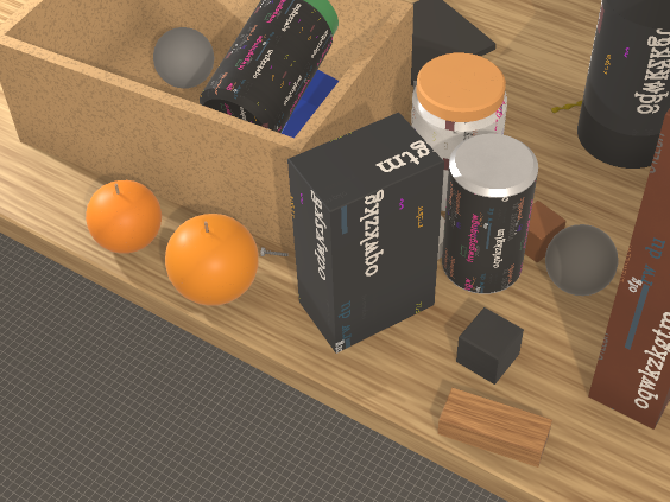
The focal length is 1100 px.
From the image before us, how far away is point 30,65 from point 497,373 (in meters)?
0.459

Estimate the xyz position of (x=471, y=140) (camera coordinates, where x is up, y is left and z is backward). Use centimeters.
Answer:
(8.3, -10.2, -82.8)

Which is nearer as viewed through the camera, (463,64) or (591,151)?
(463,64)

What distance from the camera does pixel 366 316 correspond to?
0.839m

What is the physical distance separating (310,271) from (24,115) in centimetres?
33.0

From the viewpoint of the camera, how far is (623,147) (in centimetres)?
95.8

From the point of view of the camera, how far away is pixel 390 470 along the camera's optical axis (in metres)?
1.489

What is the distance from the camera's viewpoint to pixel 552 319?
2.852ft

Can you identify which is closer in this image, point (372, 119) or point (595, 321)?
point (595, 321)

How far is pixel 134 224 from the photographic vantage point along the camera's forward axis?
88.8 cm

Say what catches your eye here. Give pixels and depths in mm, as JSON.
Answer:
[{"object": "ball", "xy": [581, 260], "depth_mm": 844}, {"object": "block", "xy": [494, 426], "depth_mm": 783}, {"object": "cube", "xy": [490, 345], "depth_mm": 812}]

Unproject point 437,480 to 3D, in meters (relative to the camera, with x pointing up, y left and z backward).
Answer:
(-0.308, -0.138, -1.478)

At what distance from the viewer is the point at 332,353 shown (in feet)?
2.803

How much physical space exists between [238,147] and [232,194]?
6.0cm

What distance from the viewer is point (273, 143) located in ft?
2.742

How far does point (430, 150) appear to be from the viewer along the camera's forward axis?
2.505ft

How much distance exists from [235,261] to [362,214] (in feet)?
0.455
